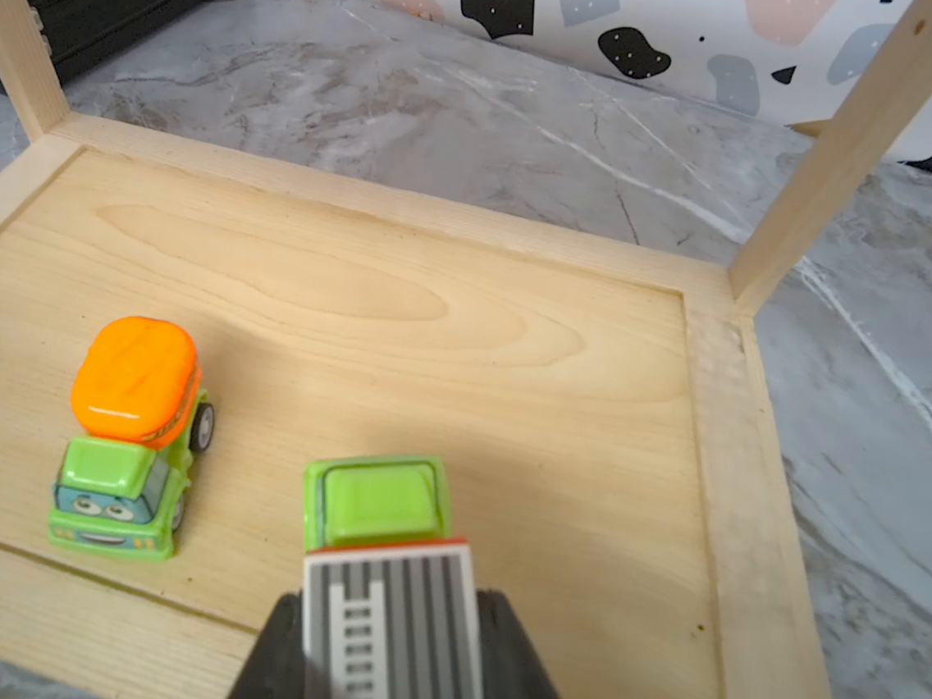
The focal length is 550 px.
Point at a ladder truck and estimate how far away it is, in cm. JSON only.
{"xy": [375, 500], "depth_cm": 9.4}
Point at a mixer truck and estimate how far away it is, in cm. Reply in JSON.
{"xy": [130, 434], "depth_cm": 12.7}
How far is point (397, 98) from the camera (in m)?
0.322
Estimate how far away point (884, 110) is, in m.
0.151
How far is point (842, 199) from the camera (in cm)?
16.9
